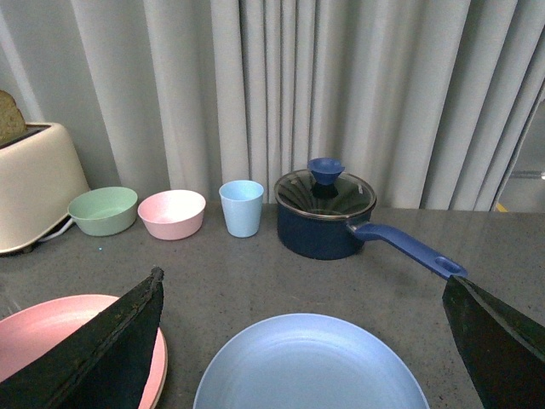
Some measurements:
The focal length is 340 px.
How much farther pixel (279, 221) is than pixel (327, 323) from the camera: 6.9 inches.
